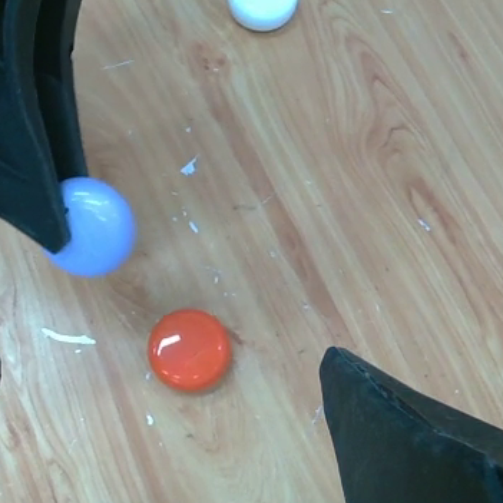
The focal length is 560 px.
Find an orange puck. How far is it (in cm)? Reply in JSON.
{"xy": [188, 343], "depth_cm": 32.7}
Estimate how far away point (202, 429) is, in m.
0.335
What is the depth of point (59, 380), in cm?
34.1
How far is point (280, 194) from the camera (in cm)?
37.1
